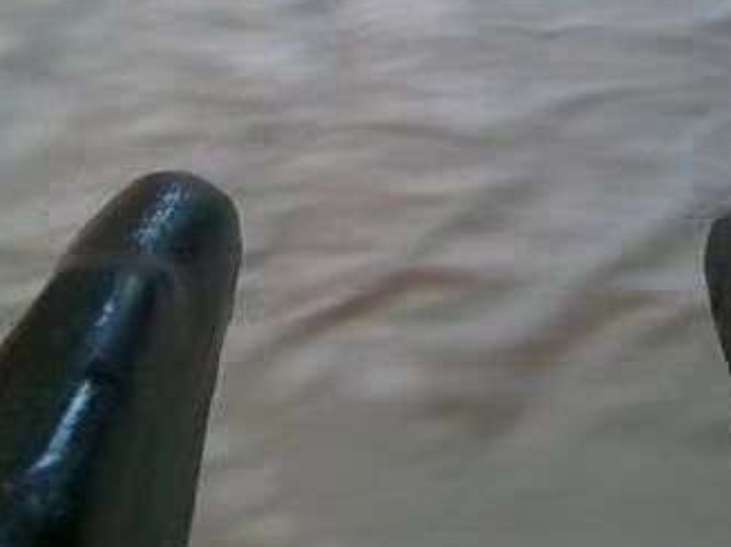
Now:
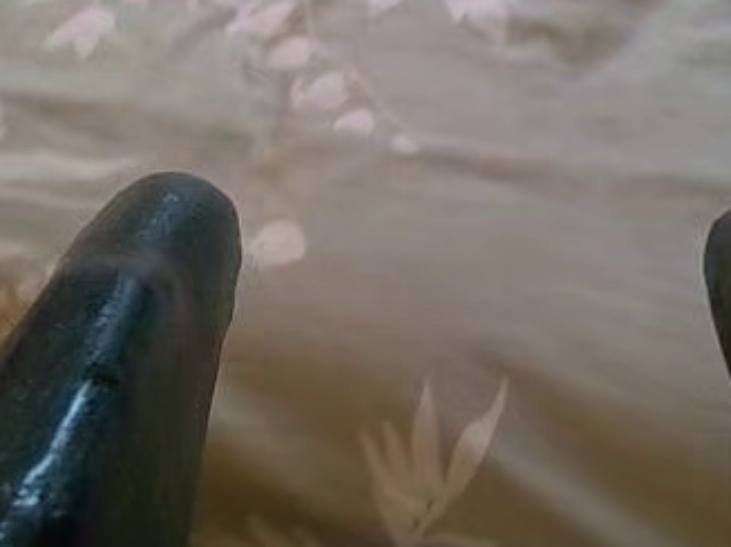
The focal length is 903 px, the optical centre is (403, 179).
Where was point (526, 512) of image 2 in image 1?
out of view
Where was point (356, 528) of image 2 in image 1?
out of view
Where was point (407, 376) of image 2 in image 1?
out of view
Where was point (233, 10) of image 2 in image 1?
hidden
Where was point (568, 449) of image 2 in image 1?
out of view
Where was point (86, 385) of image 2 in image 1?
on the gripper
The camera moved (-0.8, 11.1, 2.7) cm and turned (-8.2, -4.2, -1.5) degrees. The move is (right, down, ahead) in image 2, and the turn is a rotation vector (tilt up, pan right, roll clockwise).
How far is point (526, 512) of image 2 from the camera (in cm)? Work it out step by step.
Match in image 1: out of view, so can't triangulate
Estimated depth ≈ 30.6 cm
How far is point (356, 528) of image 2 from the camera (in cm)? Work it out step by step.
Match in image 1: out of view, so can't triangulate
Estimated depth ≈ 31.6 cm
